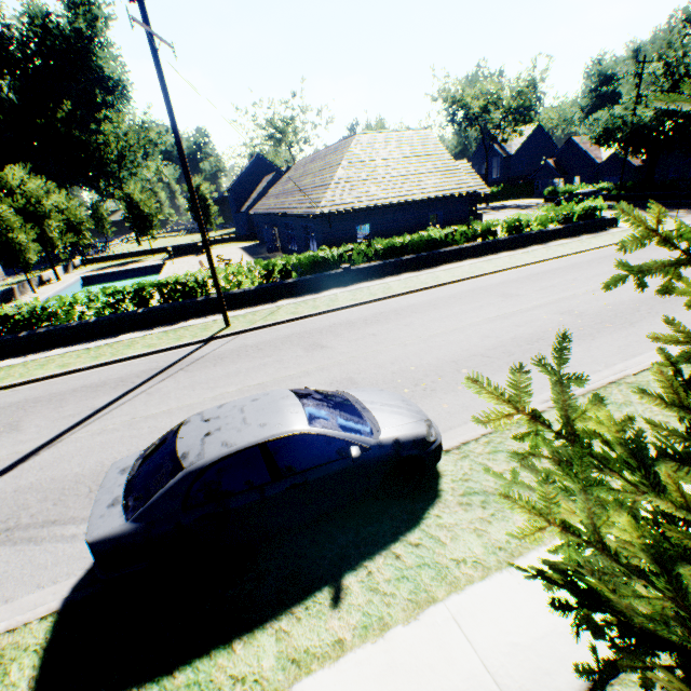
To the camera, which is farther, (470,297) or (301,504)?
(470,297)

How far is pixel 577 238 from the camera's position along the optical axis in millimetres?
21625

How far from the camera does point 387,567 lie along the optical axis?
14.0 ft

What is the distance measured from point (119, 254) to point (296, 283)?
35.5 meters

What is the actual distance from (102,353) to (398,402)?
38.0 ft

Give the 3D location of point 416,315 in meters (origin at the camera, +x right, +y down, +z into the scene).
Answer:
(2.56, -1.07, 12.50)

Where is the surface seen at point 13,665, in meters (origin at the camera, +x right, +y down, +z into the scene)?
(-3.60, 3.47, 3.75)

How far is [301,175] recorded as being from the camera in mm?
29312

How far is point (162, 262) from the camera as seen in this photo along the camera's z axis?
1346 inches

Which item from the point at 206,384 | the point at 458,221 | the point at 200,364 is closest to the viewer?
the point at 206,384

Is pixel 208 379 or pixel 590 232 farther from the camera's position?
pixel 590 232

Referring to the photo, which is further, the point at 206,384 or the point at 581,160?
the point at 581,160

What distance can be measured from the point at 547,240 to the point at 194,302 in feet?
69.2

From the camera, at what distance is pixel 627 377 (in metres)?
7.34

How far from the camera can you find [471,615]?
3.69 metres

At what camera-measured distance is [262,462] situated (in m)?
4.35

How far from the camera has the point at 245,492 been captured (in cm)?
425

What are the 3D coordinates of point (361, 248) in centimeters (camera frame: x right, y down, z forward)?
(86, -529, 1892)

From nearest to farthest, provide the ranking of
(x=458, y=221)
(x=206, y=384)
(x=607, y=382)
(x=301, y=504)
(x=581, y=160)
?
(x=301, y=504), (x=607, y=382), (x=206, y=384), (x=458, y=221), (x=581, y=160)

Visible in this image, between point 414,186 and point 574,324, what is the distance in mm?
14443

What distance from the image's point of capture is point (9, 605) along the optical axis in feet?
14.7

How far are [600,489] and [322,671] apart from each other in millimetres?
3579

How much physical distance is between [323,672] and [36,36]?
264 ft
